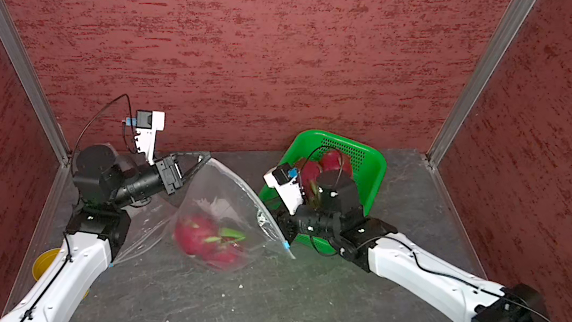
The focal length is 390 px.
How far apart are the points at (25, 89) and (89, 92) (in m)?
0.161
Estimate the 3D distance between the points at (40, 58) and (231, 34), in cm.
50.4
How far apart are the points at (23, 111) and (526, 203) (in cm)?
127.7
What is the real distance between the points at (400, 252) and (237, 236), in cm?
34.3
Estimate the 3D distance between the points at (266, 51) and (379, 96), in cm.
35.6
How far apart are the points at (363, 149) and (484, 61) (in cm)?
36.3
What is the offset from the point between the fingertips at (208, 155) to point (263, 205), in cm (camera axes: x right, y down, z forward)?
10.2, 9.2, 2.4
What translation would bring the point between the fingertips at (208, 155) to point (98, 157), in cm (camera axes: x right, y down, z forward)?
-15.6, 1.5, -12.1
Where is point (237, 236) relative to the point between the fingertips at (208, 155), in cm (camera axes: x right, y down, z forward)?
5.5, 16.0, 12.1
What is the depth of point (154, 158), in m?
0.645
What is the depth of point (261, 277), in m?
0.967
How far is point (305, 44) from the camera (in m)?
0.967
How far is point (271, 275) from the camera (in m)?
0.975
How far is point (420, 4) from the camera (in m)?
0.896
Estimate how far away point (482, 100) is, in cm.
105.0
